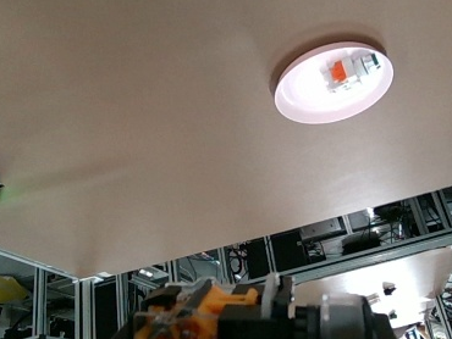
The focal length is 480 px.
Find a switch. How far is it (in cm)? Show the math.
Position in the image: (353, 71)
Endpoints: (326, 80), (380, 64)
Size in pixels = sqrt((380 - 326)^2 + (80 - 64)^2) = 56 px
Real size: about 8.0 cm
Distance = focal length * real size / size in pixels = 480 * 8.0 / 56 = 68.6 cm
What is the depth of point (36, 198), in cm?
85.5
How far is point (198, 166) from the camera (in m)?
0.868
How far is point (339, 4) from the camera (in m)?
0.581
